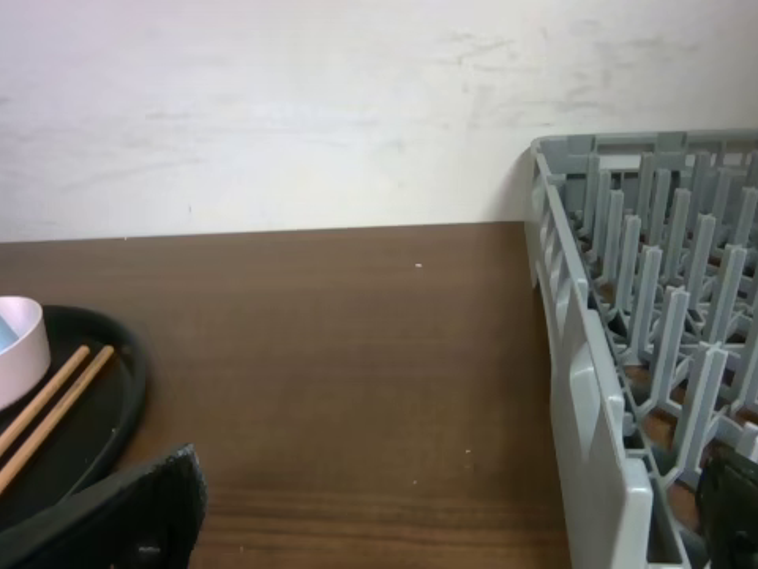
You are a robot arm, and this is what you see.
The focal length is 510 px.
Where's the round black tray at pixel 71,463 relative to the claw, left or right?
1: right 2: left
2
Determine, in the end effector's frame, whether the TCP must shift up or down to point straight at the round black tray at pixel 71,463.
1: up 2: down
2
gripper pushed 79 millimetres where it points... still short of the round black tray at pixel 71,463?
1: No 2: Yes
2
